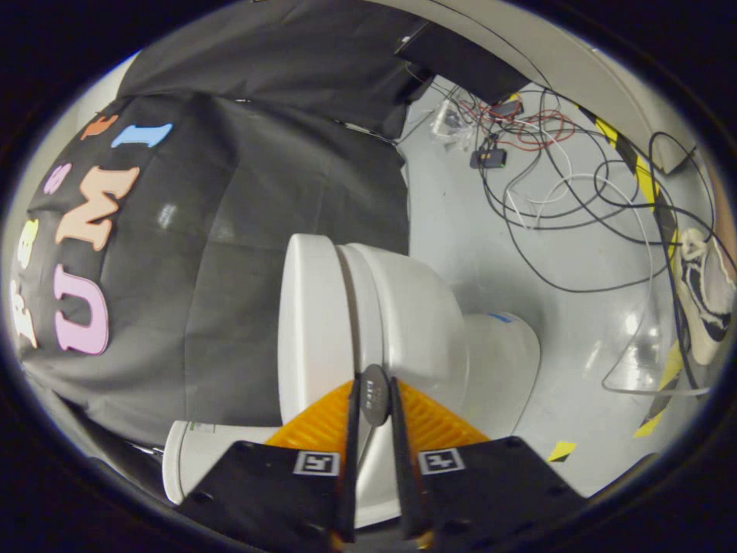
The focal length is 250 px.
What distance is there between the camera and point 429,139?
84.1cm

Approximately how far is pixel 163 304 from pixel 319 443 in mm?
712

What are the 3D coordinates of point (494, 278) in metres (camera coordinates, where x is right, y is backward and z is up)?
(0.273, -0.499, -0.003)

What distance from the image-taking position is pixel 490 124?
0.525 metres

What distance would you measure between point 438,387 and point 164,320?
28.20 inches

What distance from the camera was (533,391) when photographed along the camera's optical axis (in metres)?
0.333

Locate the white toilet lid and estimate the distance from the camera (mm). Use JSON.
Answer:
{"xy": [306, 323], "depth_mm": 146}

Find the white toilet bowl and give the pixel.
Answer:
[417, 323]

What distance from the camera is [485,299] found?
51.2cm

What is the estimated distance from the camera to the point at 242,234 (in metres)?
0.677

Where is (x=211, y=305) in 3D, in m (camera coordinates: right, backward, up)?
(-0.434, -0.595, -0.086)

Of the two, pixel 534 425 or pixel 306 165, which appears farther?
pixel 306 165

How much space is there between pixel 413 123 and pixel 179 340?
133.1 cm

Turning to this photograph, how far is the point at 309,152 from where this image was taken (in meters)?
0.836

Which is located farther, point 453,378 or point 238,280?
point 238,280

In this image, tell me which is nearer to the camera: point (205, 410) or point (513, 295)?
point (513, 295)

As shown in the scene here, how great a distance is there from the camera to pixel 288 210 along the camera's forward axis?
2.489ft

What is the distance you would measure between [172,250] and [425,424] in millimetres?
775

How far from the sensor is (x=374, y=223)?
0.893m
